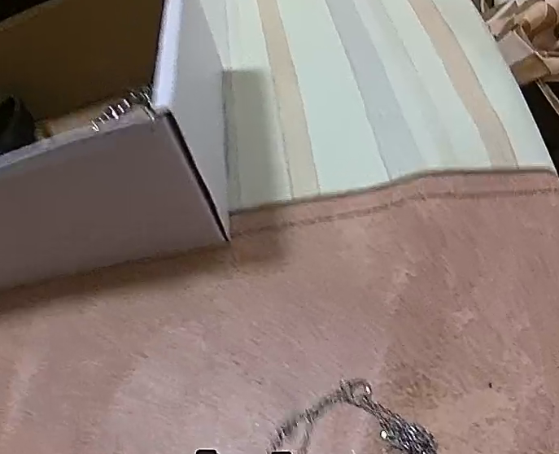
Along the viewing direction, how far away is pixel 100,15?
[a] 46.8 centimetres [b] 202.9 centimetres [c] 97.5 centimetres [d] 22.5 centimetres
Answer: [d] 22.5 centimetres
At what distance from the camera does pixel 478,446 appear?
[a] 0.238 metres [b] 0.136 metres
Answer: [b] 0.136 metres
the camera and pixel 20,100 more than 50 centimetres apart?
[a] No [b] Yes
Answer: [a] No
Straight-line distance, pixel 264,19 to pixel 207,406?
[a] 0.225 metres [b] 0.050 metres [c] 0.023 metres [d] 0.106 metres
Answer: [a] 0.225 metres
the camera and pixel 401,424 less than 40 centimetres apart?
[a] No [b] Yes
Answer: [b] Yes
